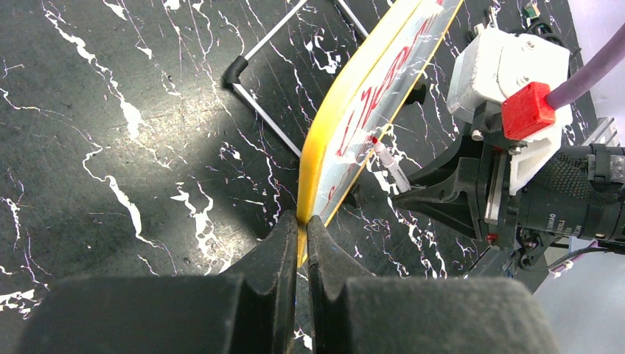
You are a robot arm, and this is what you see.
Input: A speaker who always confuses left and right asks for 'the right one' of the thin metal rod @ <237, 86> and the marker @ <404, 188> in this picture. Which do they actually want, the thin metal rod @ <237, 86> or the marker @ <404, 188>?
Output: the thin metal rod
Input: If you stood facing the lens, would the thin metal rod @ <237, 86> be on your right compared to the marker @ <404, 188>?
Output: yes
